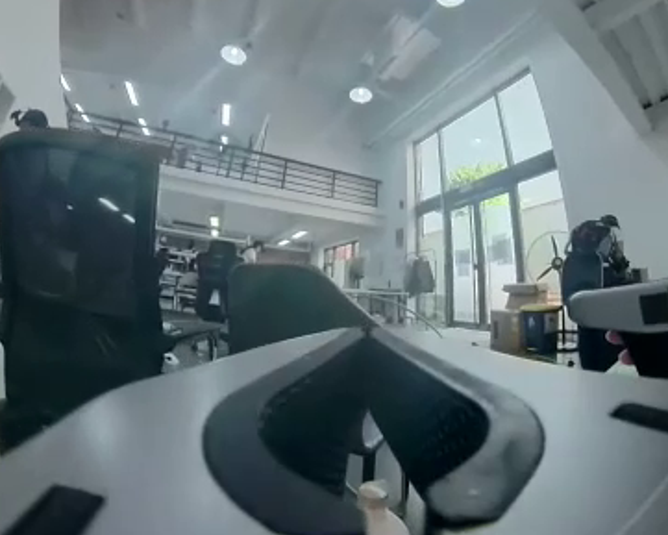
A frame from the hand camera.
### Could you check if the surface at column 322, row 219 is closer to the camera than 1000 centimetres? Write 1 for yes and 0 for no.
1

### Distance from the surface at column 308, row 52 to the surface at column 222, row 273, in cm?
530.0 centimetres

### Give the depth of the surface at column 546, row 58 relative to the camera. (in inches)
107.6 inches

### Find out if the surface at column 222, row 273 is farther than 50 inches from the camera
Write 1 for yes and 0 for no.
1

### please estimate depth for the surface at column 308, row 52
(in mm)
5088 millimetres

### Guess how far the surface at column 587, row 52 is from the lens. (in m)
1.094 metres

